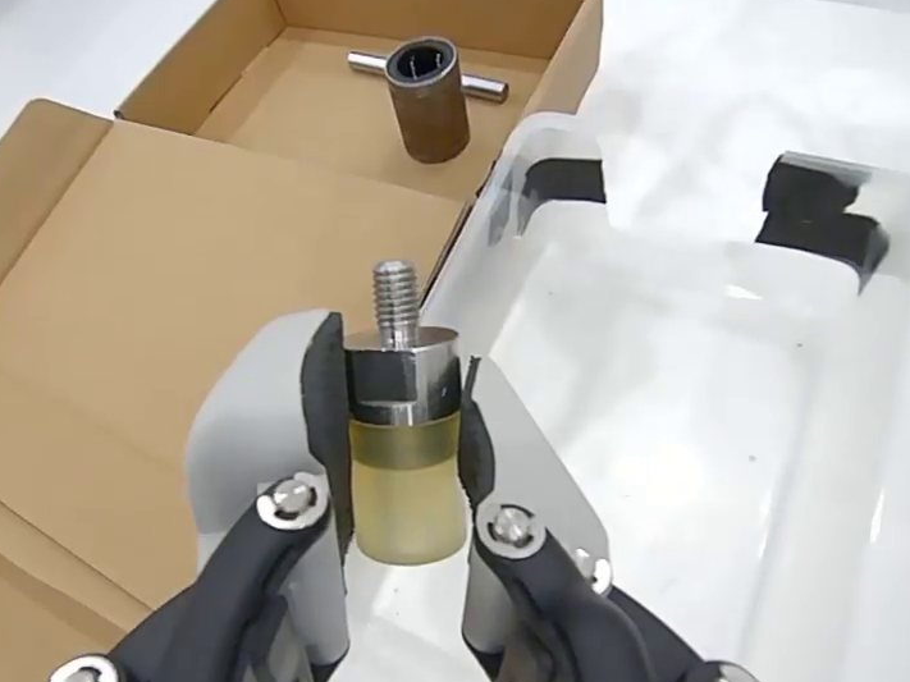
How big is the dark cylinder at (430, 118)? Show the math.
True span ~ 8.5 cm
Opposite edges: (418, 40), (437, 163)
Span in the image = sqrt((437 - 418)**2 + (163 - 40)**2) = 124 px
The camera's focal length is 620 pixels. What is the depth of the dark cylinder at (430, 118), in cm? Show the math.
Depth = focal length * true span / span in the image = 620 * 8.5 / 124 = 42.5 cm
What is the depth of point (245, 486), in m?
0.097
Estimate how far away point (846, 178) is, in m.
0.279
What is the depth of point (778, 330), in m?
0.347
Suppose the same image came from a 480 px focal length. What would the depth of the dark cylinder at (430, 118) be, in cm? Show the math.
Depth = focal length * true span / span in the image = 480 * 8.5 / 124 = 32.9 cm
